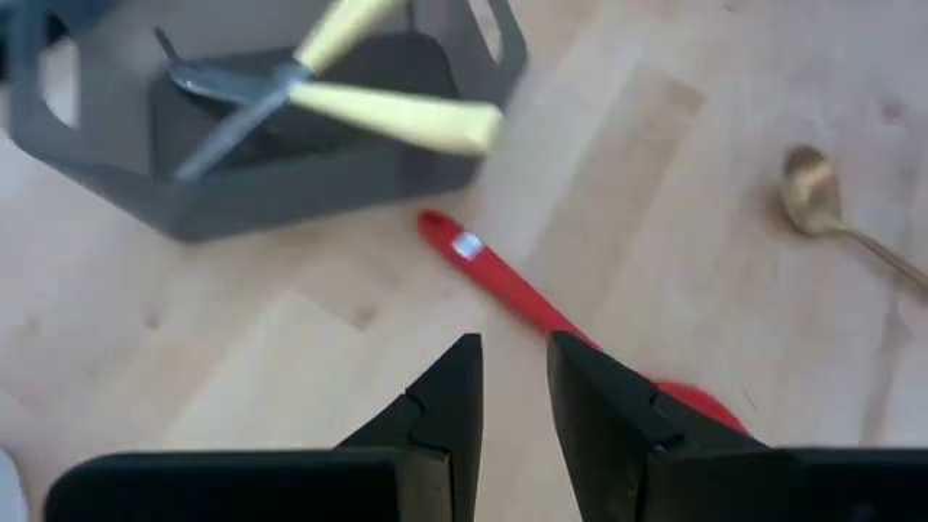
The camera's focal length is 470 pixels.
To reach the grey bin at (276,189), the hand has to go left.
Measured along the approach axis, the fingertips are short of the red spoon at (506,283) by 12 cm.
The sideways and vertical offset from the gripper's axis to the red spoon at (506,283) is 1 cm right and 3 cm down.
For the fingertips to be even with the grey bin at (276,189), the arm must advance 11 cm.
